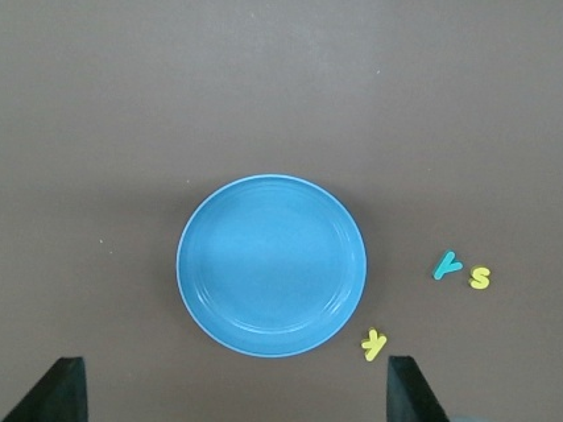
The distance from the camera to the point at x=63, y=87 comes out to 51.7 centimeters.
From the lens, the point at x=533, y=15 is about 51.4 centimeters away.
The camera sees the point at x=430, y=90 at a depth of 52.7 centimeters.
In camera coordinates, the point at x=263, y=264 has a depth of 55.6 centimeters.
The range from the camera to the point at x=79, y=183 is 53.9 centimeters.
